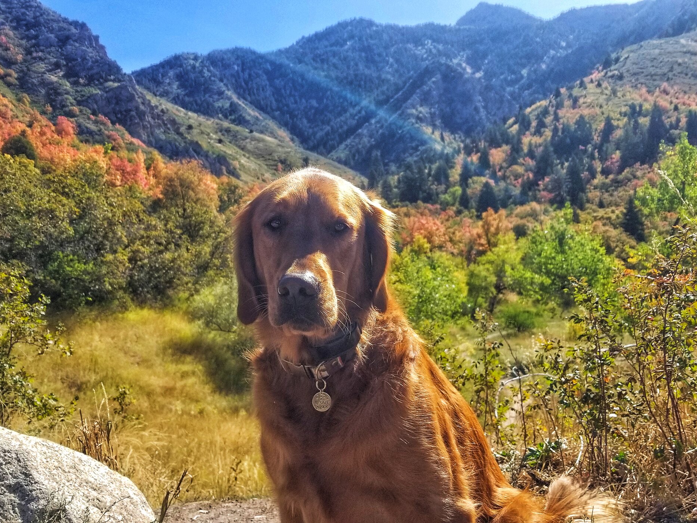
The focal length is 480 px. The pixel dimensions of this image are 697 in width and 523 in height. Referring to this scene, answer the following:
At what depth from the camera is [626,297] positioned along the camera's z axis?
11.7 ft

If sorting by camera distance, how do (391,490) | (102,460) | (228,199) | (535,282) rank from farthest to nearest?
(228,199) → (535,282) → (102,460) → (391,490)

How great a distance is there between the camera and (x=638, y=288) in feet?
11.5

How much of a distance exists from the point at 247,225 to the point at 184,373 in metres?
17.1

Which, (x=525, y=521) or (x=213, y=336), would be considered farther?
(x=213, y=336)

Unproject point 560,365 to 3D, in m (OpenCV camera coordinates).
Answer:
(1.70, 0.83, 3.83)

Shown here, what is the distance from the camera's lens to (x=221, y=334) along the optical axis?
2022cm

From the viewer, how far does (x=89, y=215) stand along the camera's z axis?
856 inches

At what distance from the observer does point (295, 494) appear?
7.02 feet

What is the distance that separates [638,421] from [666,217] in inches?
1460

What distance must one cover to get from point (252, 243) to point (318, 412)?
3.43ft

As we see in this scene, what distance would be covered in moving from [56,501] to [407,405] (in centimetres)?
228

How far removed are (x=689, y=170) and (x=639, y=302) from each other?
3086 cm

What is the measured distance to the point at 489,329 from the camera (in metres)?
4.91

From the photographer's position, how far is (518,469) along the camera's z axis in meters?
3.83

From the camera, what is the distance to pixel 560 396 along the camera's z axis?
13.3 feet

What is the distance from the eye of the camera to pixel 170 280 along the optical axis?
76.2 ft

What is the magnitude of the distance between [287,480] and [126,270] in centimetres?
2177

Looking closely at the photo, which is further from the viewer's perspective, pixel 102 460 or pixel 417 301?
pixel 417 301

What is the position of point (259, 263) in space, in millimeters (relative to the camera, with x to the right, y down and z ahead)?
(-498, 11, 2651)

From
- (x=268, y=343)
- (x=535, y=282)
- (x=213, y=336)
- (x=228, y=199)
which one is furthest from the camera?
(x=228, y=199)

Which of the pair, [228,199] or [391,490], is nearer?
[391,490]

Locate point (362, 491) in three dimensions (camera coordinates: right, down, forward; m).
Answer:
(0.06, 0.99, 2.04)
